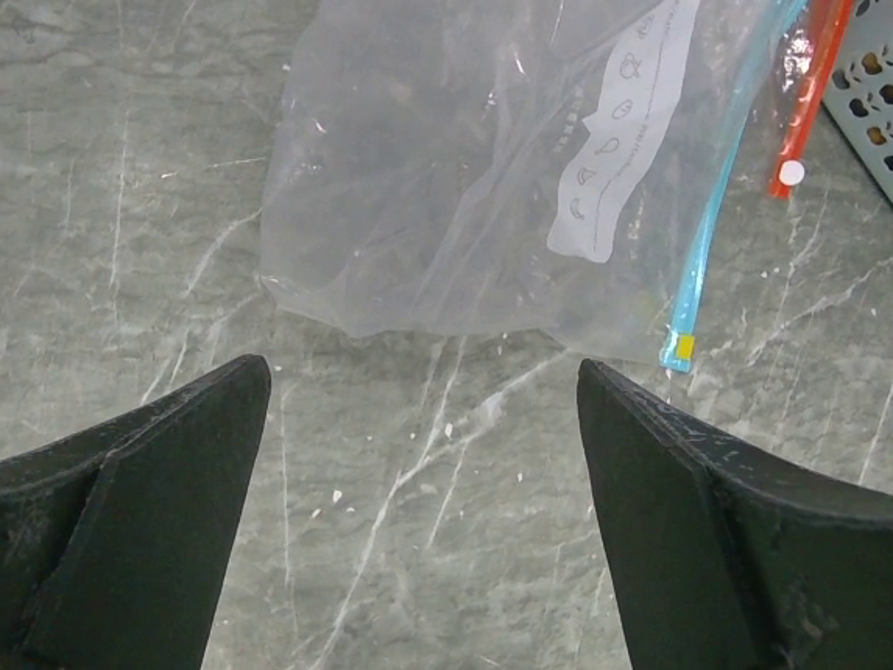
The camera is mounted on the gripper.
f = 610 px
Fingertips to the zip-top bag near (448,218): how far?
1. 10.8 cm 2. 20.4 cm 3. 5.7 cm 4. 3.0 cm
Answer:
2
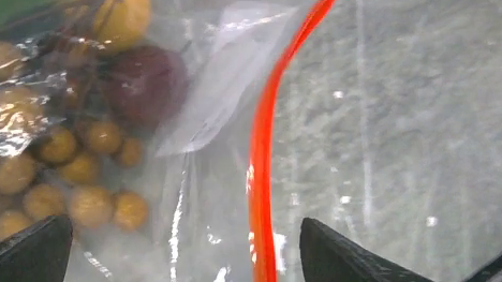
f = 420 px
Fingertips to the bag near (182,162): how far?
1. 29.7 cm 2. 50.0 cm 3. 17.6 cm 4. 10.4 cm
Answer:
3
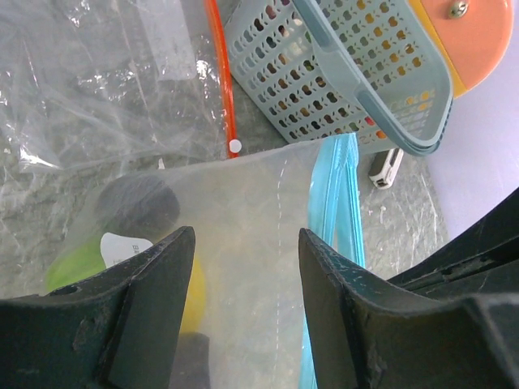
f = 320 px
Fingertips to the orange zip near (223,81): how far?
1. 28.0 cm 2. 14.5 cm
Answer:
1
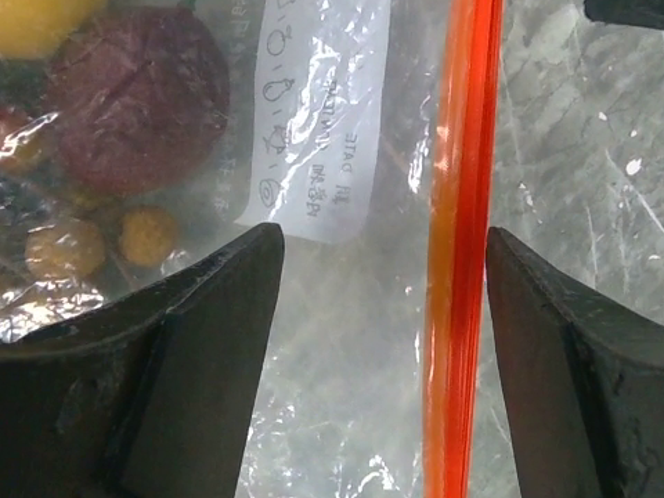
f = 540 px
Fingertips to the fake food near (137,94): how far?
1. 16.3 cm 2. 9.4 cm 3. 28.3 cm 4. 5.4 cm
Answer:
2
